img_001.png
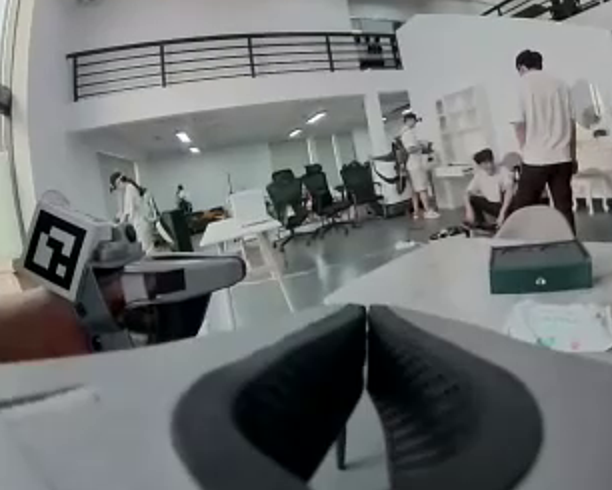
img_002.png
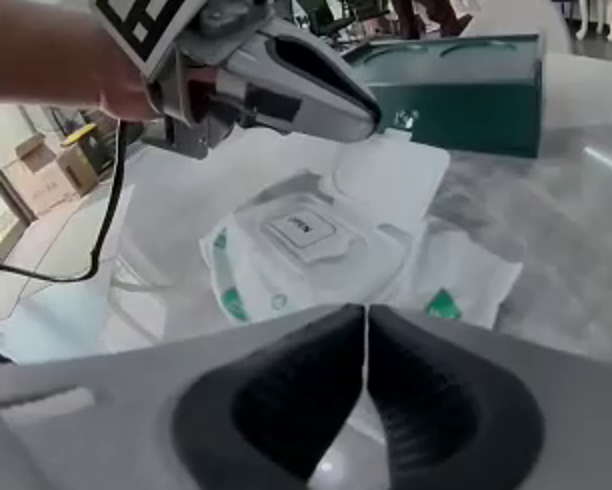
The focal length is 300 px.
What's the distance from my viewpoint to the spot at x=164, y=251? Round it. roughly 1 foot
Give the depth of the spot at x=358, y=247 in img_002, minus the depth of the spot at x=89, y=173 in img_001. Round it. -16 feet
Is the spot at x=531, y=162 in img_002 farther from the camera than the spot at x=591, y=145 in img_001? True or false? false
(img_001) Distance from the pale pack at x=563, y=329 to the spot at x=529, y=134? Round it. roughly 6 feet
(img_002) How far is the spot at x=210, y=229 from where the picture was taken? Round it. roughly 1 foot
